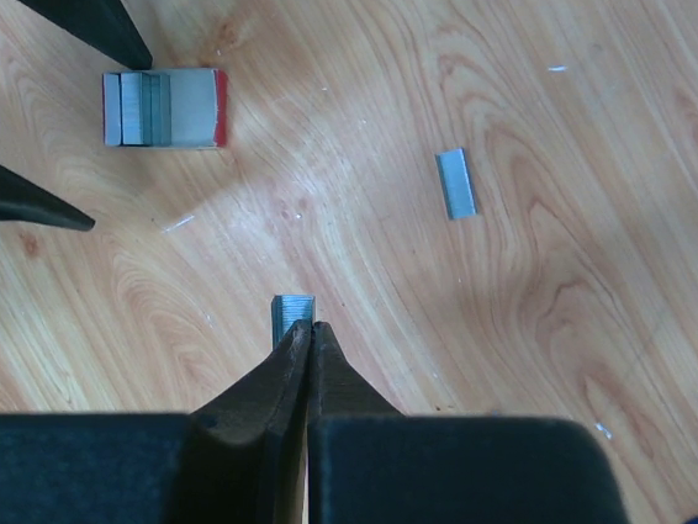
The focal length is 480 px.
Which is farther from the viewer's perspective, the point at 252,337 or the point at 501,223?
the point at 252,337

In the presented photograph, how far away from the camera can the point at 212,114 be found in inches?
9.63

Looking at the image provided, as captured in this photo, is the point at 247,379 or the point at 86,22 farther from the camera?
the point at 86,22

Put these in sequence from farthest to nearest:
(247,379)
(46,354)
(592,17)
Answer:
1. (46,354)
2. (592,17)
3. (247,379)

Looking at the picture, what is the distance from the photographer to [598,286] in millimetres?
218

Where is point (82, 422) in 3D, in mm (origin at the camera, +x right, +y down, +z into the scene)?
(-19, 11, 33)

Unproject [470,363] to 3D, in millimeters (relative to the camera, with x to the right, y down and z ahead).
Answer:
(59, 49, 235)

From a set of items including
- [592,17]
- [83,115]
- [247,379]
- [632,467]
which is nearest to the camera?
[247,379]

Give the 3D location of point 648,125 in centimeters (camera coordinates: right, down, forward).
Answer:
(12.6, -5.7, 20.5)

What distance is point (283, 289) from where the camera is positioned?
25.2 cm

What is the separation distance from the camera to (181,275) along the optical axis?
265 mm

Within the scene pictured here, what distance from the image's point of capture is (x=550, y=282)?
8.75 inches

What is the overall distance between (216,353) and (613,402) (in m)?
0.202

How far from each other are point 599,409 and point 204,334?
0.205 meters

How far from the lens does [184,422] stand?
0.109 feet

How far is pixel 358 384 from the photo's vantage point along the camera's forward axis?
0.310 ft

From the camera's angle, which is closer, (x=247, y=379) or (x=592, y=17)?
(x=247, y=379)

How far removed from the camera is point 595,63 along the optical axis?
0.206 meters

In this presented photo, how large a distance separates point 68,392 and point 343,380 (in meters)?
0.272

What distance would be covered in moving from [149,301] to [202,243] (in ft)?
0.163

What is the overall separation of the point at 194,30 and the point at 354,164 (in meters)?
0.109

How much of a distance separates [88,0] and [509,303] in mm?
234

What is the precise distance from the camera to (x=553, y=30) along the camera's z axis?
0.682ft
